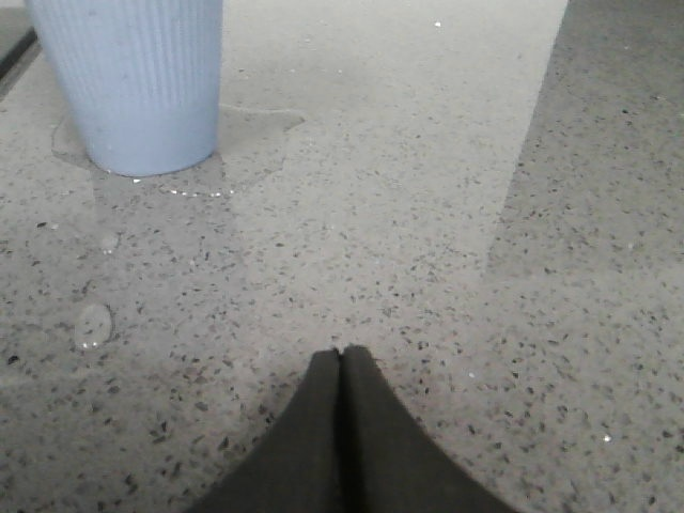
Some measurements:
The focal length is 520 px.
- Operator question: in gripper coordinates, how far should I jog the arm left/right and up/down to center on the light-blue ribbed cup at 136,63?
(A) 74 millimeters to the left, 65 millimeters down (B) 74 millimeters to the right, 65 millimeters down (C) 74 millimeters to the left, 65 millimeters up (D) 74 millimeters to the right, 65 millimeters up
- (C)
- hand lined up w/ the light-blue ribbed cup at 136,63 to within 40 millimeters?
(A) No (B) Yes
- (A)
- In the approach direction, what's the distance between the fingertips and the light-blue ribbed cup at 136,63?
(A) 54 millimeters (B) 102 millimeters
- (B)
